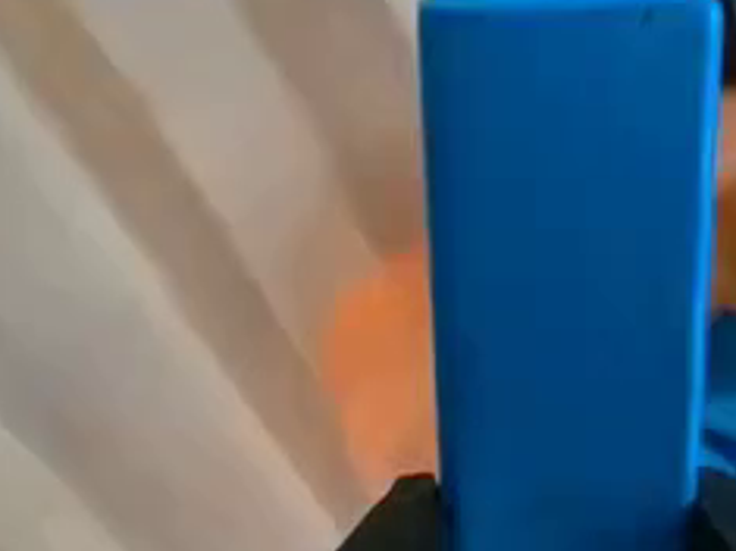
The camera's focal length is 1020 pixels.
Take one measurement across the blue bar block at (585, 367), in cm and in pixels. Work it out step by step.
Physical size ≈ 2.3 cm
Edges: (436, 367), (703, 367)
Size in the image = 703 − 436 = 267 px
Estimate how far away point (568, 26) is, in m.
0.076
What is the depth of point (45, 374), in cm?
21.8
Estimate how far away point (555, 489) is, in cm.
8.9
